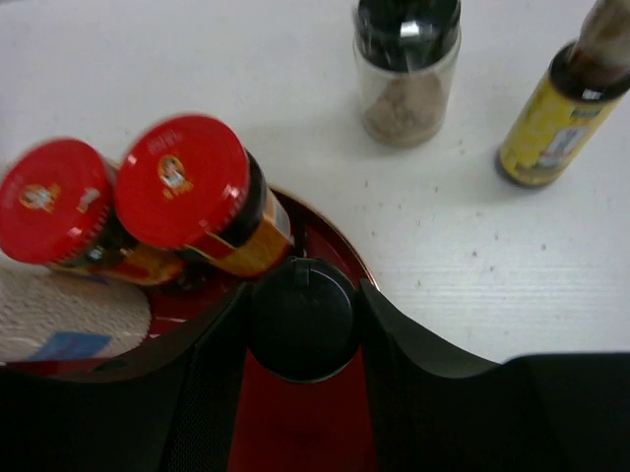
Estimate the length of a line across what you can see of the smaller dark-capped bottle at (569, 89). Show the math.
Actual size ≈ 3.8 cm
Endpoints: (547, 72), (606, 117)
Size in the image = √((606 - 547)² + (117 - 72)²) = 74 px
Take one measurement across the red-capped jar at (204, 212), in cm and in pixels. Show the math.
Actual size ≈ 10.3 cm
Endpoints: (144, 135), (253, 275)
Size in the image = √((253 - 144)² + (275 - 135)²) = 177 px
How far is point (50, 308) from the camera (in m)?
0.216
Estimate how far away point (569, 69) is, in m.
0.179
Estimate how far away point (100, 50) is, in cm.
40.5
